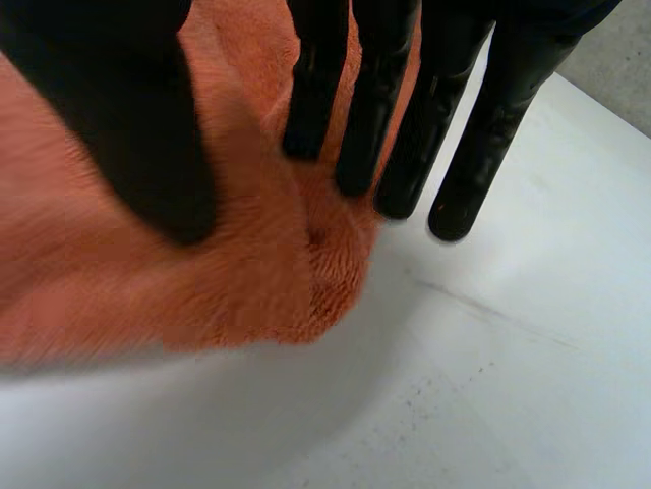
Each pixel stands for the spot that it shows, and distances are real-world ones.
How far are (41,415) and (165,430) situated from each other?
1.25 inches

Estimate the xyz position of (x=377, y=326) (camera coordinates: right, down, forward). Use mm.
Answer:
(22, 33, 155)

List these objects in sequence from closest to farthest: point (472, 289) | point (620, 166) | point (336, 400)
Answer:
point (336, 400) < point (472, 289) < point (620, 166)

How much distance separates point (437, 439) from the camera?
0.13 meters

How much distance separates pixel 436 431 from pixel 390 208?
0.08m

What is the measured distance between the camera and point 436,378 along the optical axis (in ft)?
0.49

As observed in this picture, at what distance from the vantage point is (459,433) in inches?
5.40

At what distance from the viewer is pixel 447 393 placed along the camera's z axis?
0.15m

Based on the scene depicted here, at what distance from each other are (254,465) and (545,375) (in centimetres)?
12.7

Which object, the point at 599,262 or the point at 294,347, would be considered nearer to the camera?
the point at 294,347

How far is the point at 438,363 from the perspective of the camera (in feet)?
0.50

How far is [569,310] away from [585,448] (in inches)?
2.84

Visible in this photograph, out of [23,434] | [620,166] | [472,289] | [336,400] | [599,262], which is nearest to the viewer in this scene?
[23,434]

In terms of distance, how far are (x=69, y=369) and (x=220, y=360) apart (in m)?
0.04

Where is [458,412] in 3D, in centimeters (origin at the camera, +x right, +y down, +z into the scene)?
(4.9, 6.1, 14.3)

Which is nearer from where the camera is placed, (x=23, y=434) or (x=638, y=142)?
(x=23, y=434)

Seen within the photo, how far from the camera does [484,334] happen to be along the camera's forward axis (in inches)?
6.73

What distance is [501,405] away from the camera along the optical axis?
0.15 m

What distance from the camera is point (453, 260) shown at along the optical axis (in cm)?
19.6

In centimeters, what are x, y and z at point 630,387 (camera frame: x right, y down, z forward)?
(14.1, 6.7, 18.1)

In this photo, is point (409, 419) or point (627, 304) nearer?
point (409, 419)

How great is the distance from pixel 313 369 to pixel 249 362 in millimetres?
22

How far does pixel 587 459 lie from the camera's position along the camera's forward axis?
148 millimetres
